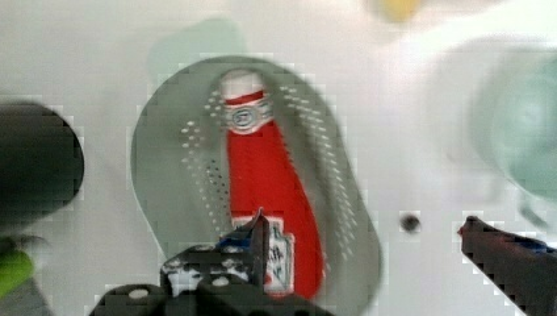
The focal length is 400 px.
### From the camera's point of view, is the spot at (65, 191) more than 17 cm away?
yes

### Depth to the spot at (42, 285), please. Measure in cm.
About 32.5 cm from the camera.

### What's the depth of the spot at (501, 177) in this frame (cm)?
Roughly 36.3 cm from the viewpoint.

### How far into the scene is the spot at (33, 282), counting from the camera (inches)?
Its depth is about 12.8 in.

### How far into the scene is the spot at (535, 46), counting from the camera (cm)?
About 35.5 cm from the camera.

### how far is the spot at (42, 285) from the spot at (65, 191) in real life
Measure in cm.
Looks like 7.8 cm.

